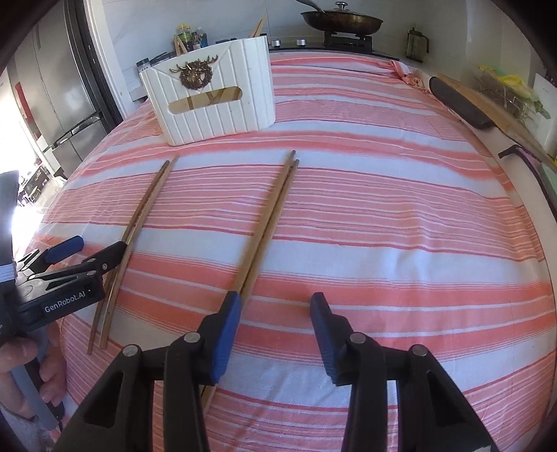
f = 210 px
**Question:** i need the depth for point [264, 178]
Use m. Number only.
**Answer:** 0.188

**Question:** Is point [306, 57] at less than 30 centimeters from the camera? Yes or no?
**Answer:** no

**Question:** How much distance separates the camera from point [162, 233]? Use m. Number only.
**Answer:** 0.167

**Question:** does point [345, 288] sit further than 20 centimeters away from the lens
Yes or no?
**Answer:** no

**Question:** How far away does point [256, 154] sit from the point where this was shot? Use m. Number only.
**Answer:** 0.213

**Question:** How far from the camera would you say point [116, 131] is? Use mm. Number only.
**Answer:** 395

